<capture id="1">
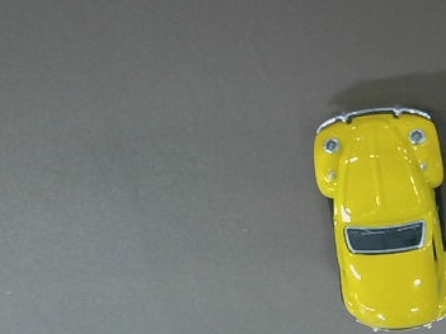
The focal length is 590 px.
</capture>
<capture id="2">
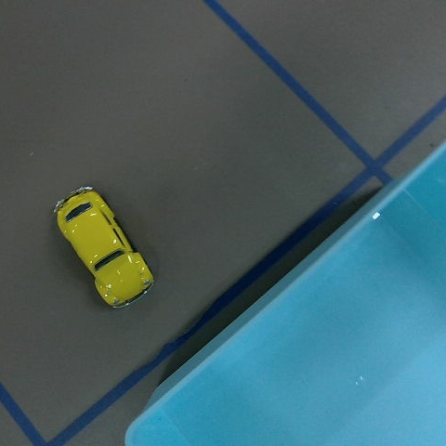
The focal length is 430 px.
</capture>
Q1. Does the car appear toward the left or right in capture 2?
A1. Left.

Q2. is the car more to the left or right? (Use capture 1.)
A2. Right.

